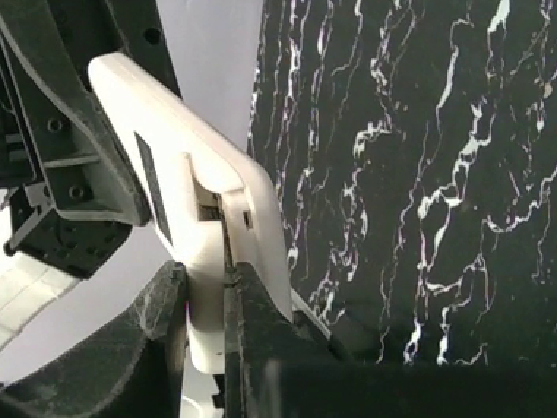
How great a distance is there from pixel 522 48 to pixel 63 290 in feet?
1.117

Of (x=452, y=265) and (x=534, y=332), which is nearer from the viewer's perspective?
(x=534, y=332)

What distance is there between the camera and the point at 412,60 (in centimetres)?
52.8

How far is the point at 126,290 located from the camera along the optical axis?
883 mm

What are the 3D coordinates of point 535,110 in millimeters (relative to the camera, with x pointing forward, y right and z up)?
(423, 167, 65)

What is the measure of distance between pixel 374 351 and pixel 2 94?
0.416 m

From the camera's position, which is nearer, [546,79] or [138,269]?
[546,79]

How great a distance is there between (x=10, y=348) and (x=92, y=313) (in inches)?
4.65

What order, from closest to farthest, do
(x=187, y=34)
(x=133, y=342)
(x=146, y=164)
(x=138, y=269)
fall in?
(x=133, y=342) < (x=146, y=164) < (x=187, y=34) < (x=138, y=269)

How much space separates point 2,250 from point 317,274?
0.380m

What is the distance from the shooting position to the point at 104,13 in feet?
0.873

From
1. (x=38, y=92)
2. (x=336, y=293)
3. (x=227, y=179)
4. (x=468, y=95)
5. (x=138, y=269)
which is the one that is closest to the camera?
(x=227, y=179)

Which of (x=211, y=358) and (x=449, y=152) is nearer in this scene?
(x=211, y=358)

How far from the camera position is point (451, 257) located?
504 millimetres

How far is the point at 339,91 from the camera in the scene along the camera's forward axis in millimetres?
630

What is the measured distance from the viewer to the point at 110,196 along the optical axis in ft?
0.774

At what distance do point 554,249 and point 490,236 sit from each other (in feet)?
0.179

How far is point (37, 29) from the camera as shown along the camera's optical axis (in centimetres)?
24.3

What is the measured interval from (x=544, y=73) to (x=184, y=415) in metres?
0.405

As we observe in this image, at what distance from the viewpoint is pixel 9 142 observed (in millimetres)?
331

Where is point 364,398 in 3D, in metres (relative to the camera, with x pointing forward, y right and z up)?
(0.033, 0.004, -0.010)

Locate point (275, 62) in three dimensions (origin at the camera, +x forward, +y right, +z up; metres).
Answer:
(0.751, -0.005, 0.174)

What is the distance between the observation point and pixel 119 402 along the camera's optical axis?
66mm
